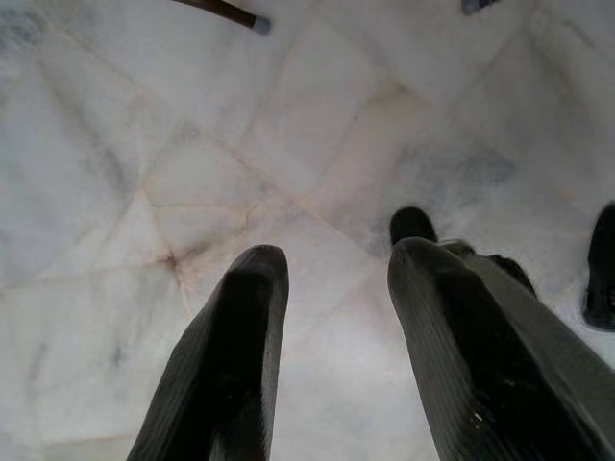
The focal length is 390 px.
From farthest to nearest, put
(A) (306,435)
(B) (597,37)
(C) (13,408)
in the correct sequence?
(C) (13,408) > (A) (306,435) > (B) (597,37)

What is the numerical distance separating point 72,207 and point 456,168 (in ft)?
2.315

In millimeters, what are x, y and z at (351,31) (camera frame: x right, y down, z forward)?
(63, -324, 632)

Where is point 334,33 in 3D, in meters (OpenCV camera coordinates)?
(0.037, -0.323, 0.636)

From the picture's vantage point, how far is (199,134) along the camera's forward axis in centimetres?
68.2

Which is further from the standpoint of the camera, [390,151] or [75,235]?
[75,235]

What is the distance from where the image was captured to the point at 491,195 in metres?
0.623

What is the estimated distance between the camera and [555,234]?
0.613 m

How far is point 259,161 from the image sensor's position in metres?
0.671

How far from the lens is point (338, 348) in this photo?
67.5 cm

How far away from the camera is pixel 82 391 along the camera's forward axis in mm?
773

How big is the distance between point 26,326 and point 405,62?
34.70 inches

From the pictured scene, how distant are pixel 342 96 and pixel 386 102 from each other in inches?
2.89

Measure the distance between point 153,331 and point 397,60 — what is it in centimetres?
64.9

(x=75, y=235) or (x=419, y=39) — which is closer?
(x=419, y=39)

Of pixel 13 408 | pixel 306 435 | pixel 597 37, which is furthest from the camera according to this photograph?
pixel 13 408

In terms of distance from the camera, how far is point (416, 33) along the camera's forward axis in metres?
0.619

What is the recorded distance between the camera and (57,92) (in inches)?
28.50

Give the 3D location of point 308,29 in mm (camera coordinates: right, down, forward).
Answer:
(-6, -332, 641)

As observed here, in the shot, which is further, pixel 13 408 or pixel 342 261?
pixel 13 408

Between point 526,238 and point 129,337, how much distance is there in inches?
28.74

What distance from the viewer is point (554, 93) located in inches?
23.55

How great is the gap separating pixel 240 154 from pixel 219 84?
0.127 m
